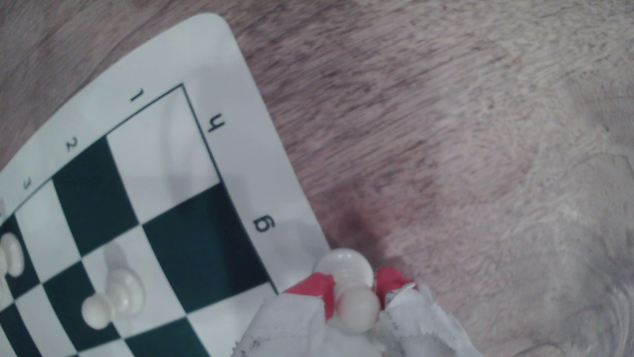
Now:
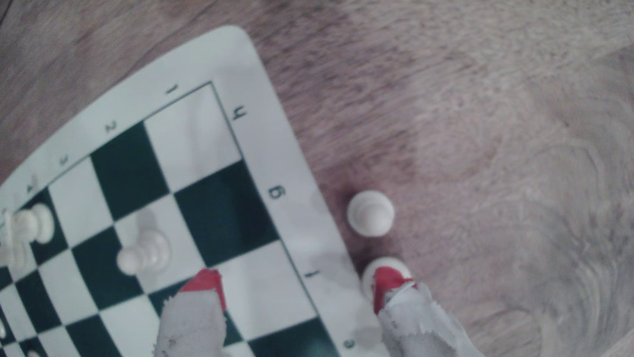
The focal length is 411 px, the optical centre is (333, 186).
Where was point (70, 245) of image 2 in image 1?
[41, 280]
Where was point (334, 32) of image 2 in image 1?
[334, 16]
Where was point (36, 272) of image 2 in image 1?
[13, 301]
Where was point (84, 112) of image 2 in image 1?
[44, 127]
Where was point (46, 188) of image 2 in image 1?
[12, 216]
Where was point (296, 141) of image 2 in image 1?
[287, 157]
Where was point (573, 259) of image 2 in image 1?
[607, 283]
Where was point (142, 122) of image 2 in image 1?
[104, 137]
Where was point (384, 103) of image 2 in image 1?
[397, 107]
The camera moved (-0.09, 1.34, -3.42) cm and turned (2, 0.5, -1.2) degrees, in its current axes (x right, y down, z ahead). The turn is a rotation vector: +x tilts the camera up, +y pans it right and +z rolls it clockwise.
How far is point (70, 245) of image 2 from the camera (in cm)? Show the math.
Match in image 1: (41, 280)
Lens distortion: too large to triangulate
Estimated depth ~ 16.8 cm
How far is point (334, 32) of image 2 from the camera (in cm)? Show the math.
Match in image 1: (334, 16)
Lens distortion: too large to triangulate
Estimated depth ~ 16.2 cm
